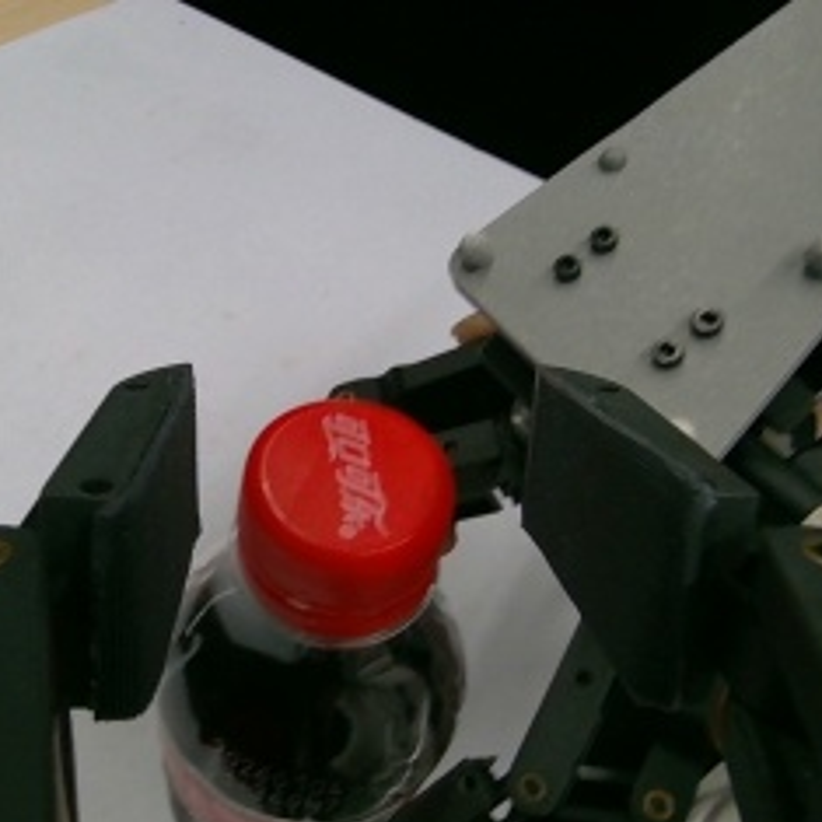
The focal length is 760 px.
Query: teleop here, will the red cap fit between the pads at 1.8 cm open?
(A) No
(B) Yes
Result: A
Query: Please report the distance between the lens and the red cap.
(A) 11 cm
(B) 6 cm
Result: A
